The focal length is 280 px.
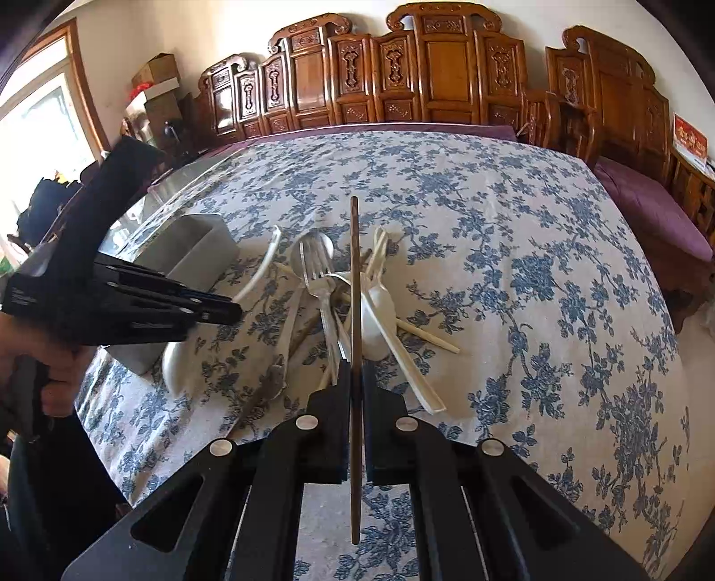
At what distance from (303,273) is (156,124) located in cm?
212.4

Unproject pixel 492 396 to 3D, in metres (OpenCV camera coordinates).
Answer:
(0.093, 0.064, 0.162)

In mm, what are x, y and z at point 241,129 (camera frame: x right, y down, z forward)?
(-739, -1115, 1415)

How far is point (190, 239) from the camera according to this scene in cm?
34.4

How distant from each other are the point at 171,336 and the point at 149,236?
0.511 m

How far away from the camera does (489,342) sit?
0.623 feet

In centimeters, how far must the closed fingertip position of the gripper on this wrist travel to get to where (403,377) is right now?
6.7

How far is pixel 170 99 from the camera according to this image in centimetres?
127.6

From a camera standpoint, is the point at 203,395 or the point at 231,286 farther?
the point at 231,286

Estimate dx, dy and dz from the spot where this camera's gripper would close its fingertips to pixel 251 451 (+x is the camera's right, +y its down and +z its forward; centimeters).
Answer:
(-3.3, 0.9, -5.9)

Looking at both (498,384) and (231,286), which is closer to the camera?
(498,384)

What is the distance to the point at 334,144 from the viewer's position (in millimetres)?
571

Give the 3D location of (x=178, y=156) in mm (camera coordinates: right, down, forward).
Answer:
(-1250, -1024, 1437)

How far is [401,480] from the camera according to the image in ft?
0.213

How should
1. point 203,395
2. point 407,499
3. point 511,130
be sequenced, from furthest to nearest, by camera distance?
point 511,130, point 203,395, point 407,499

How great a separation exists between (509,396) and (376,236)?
8.04 inches

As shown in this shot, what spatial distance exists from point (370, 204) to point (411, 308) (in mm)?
180

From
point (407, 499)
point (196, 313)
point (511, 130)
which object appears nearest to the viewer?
point (407, 499)

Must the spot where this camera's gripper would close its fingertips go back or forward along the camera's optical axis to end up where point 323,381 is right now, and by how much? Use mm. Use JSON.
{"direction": "forward", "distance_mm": 63}

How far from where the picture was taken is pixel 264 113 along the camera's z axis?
4.254ft

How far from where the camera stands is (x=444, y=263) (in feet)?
0.828

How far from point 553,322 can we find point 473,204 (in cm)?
19.2

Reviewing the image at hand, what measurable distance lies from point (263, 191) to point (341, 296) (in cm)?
31.5

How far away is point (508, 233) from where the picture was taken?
26.7cm

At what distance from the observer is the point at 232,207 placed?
1.407 ft

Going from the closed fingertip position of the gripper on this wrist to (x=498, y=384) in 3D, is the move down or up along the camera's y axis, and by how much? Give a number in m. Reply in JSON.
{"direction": "down", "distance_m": 0.021}

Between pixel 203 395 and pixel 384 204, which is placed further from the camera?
pixel 384 204
